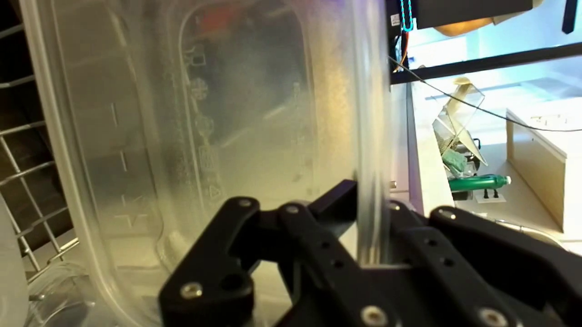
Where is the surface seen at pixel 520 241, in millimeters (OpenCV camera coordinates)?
(72, 24, 105)

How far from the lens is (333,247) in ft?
0.322

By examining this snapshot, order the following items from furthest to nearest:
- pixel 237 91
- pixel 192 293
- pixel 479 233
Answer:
pixel 237 91
pixel 479 233
pixel 192 293

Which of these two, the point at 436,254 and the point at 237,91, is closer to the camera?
the point at 436,254

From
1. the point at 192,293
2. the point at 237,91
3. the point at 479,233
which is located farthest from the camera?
the point at 237,91

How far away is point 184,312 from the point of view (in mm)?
78

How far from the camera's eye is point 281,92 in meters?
0.210

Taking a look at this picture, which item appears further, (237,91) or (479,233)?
(237,91)

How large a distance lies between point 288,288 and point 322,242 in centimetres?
3.0

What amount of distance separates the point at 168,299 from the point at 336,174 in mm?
137

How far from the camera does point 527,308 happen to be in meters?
0.082

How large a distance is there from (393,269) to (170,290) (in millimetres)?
61

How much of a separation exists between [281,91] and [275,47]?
0.027 meters

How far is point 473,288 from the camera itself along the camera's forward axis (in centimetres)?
7.6

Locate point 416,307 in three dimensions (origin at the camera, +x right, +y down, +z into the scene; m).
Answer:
(0.030, 0.035, 0.081)

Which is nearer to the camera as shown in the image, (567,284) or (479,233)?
(567,284)

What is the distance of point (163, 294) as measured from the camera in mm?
82

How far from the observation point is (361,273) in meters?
0.083

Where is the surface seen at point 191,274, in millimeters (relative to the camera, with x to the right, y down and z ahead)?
(-27, 30, 91)

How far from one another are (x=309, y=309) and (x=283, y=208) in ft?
0.155

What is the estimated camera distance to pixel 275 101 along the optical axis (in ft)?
0.694

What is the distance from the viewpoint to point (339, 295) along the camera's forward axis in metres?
0.075

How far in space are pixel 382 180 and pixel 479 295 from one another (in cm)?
6.9
